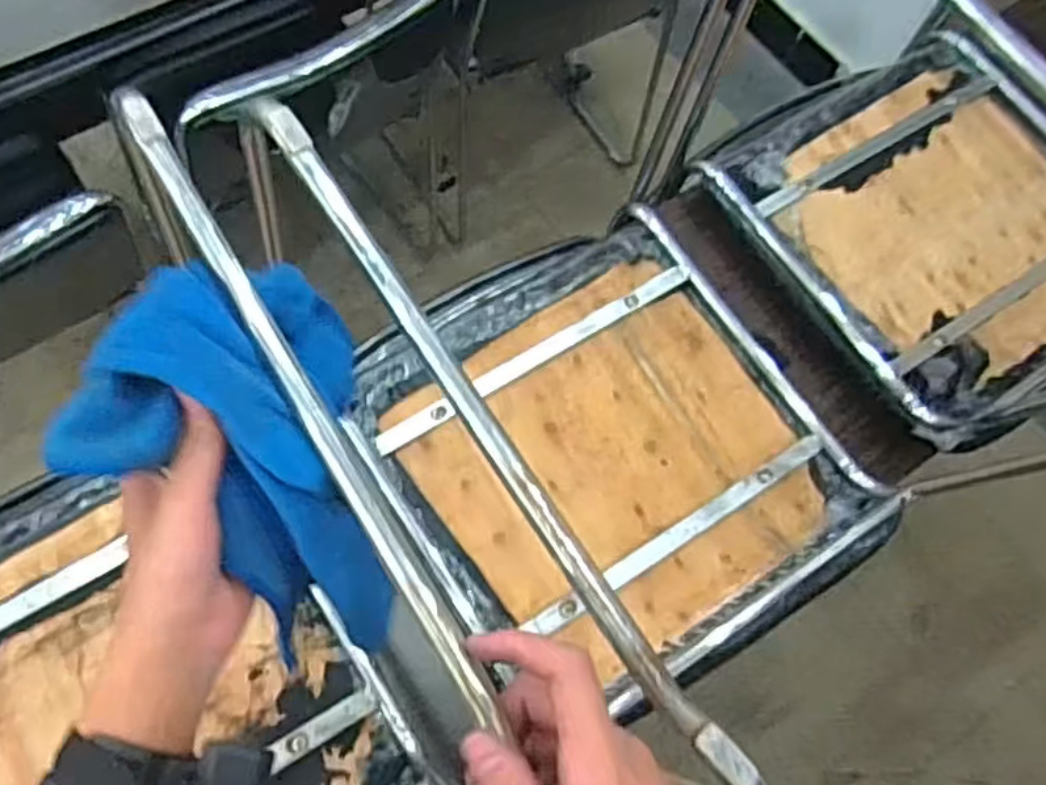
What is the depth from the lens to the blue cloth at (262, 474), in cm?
46.0
